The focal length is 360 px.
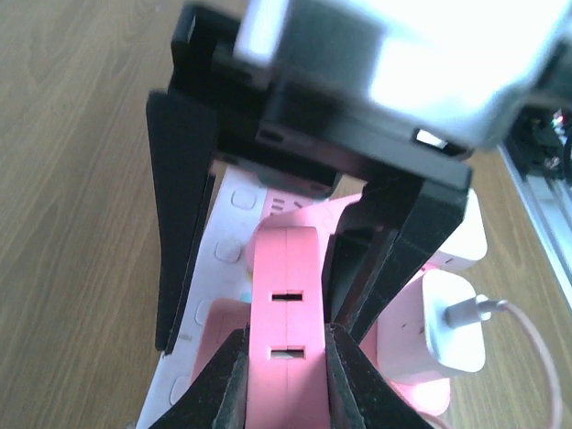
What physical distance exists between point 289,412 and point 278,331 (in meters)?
0.016

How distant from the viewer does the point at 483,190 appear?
1.153ft

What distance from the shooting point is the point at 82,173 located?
0.272 meters

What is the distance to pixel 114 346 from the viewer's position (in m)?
0.209

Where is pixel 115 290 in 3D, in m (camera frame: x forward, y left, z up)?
(0.228, 0.109, -0.048)

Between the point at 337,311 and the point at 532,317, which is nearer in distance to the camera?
the point at 337,311

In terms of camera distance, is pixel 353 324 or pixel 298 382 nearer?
pixel 298 382

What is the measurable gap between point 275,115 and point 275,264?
0.042 metres

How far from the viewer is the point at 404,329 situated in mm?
160

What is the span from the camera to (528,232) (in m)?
0.330

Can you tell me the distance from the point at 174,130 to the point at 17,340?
187 millimetres

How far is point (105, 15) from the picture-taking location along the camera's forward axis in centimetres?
39.3

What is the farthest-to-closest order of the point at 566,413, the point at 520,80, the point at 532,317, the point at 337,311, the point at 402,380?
the point at 532,317
the point at 566,413
the point at 402,380
the point at 337,311
the point at 520,80

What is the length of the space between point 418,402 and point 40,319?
0.703 ft

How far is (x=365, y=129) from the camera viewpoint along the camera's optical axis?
0.107m

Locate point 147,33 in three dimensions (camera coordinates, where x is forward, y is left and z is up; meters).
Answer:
(0.388, 0.150, 0.196)

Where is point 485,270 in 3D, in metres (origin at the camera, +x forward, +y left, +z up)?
(0.294, -0.165, -0.047)

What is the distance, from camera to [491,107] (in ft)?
0.160

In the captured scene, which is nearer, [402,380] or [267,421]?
[267,421]

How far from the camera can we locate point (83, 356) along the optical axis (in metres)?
0.203

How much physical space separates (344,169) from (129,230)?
18.6cm

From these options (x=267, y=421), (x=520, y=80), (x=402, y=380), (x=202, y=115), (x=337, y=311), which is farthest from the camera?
(x=402, y=380)
